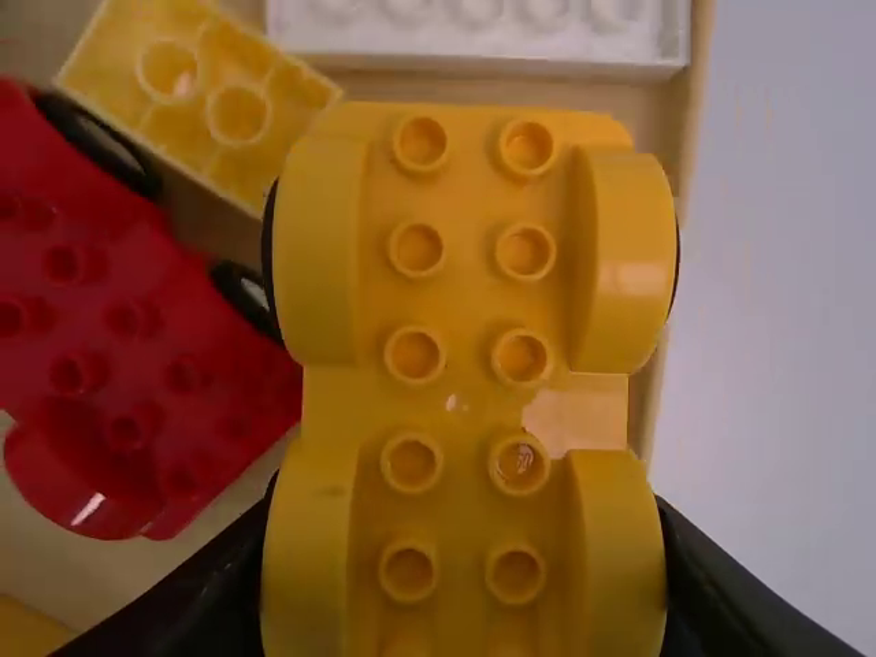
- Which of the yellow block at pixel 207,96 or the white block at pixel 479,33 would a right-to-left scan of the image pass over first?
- The white block
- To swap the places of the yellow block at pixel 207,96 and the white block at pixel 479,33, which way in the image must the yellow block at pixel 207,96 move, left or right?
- Right
